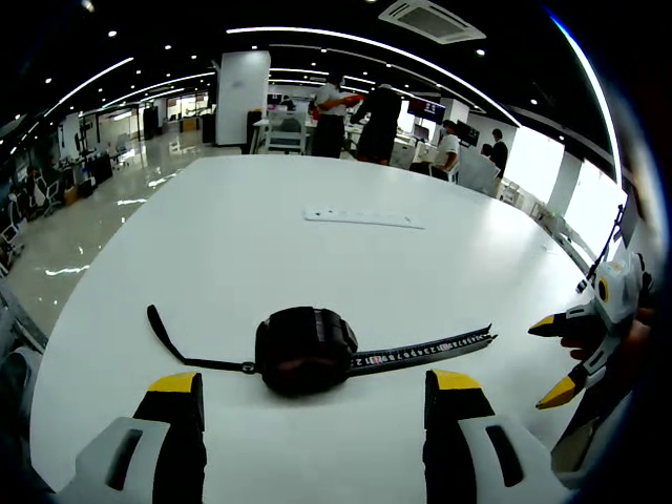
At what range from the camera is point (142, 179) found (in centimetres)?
260.2

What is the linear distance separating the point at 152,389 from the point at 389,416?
20.3 centimetres

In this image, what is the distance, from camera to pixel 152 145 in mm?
3788

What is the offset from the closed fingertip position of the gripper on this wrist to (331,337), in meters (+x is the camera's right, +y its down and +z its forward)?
(0.002, -0.005, 0.045)

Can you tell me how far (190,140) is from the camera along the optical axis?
428.6 centimetres

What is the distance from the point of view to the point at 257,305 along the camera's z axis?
10.38 inches

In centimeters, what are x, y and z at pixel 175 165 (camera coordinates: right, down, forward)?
(-260.9, -176.1, 302.8)

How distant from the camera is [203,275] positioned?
28.4 cm

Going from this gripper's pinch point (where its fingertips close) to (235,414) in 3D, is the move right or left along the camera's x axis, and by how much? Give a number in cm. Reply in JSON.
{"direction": "left", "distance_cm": 8.4}

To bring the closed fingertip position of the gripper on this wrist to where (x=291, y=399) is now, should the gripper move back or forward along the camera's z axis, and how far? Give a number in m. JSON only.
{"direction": "forward", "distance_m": 0.067}

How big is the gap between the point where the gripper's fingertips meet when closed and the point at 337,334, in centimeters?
5.2

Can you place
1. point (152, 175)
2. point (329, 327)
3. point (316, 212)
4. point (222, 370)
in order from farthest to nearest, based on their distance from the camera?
point (152, 175), point (316, 212), point (222, 370), point (329, 327)

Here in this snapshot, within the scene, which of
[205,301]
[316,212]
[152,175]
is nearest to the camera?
[205,301]

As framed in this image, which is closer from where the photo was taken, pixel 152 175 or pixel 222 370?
pixel 222 370

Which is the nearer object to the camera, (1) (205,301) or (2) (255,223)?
(1) (205,301)

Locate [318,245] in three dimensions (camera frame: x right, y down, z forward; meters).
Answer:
(-0.009, -0.034, 0.378)

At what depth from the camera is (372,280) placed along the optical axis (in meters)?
0.327

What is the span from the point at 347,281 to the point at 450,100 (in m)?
7.321

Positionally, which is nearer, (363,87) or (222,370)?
(222,370)

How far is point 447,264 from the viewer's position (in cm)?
39.5

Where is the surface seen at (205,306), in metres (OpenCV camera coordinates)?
(-0.147, 0.051, 0.247)

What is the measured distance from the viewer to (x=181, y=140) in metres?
4.159

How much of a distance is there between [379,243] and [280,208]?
0.218 meters

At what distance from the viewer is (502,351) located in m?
0.242

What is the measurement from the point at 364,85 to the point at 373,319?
6943 millimetres

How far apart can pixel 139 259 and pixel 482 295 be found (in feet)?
2.006

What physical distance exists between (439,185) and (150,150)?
19.244ft
